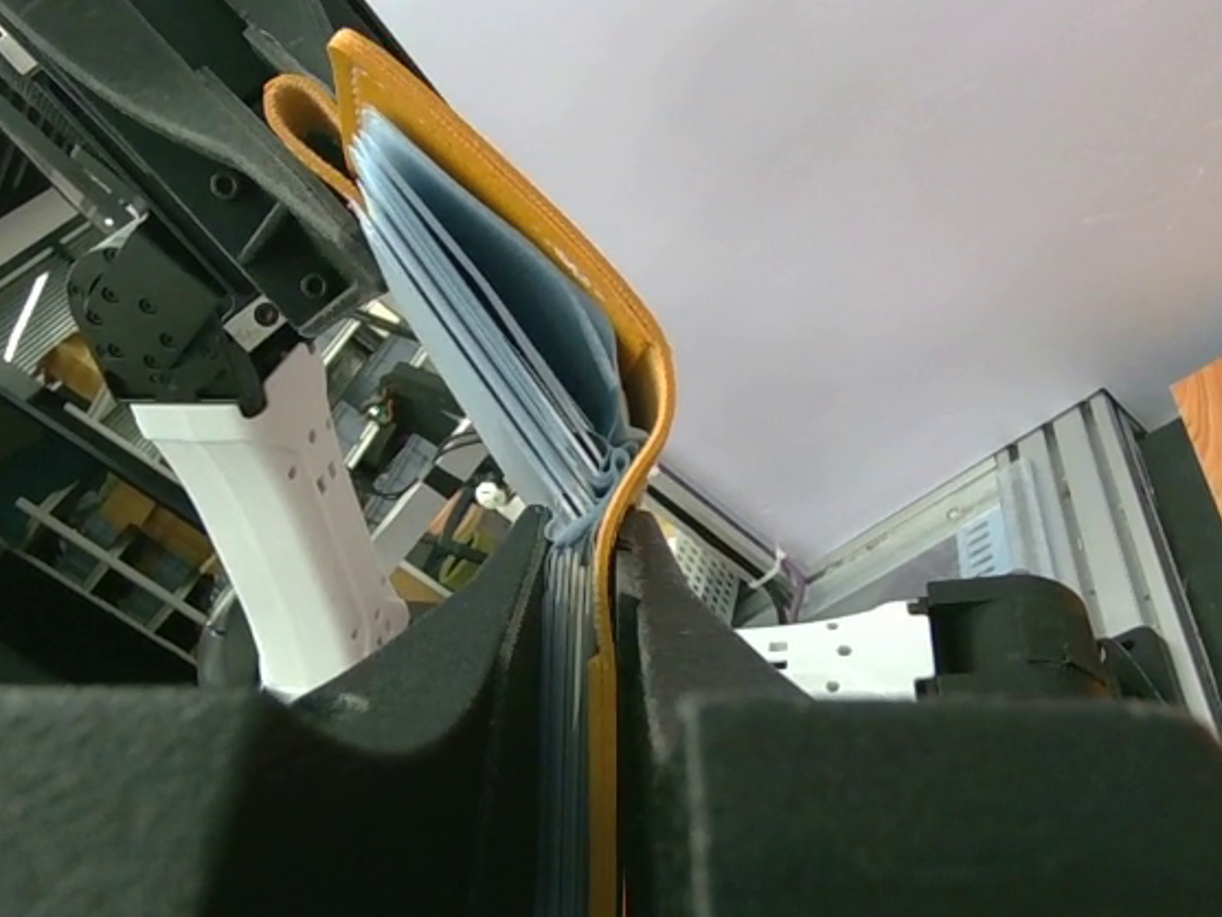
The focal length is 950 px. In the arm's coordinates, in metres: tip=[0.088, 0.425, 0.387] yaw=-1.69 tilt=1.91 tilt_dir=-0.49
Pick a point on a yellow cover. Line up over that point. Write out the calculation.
Yellow cover: pixel (376, 84)
Where the gripper would land: below the image
Error right in the image ≈ 0.028 m
Error up in the image ≈ 0.001 m
Image right, in the arm's axes = (cos(yaw), sin(yaw)) = (cos(-1.69), sin(-1.69)) = (-0.119, -0.993)
Image up, in the arm's axes = (-sin(yaw), cos(yaw)) = (0.993, -0.119)
Move = error right · image right + error up · image up = 0.028 · (-0.119, -0.993) + 0.001 · (0.993, -0.119) = (-0.002, -0.028) m
Target = tip + move = (0.088, 0.425) + (-0.002, -0.028) = (0.086, 0.397) m
Distance to move = √((-0.002)² + (-0.028)²) = 0.028 m
Lined up already (within 0.02 m)? 0.028 ≥ 0.02, so no
